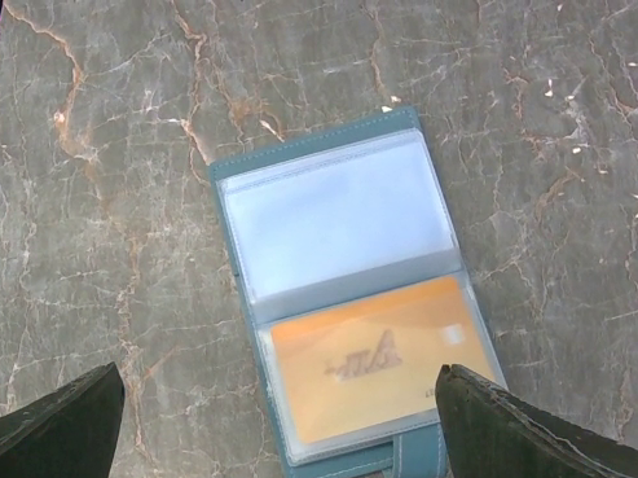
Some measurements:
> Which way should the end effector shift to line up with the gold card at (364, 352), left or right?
right
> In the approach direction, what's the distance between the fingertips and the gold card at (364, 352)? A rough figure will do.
Roughly 6 cm.
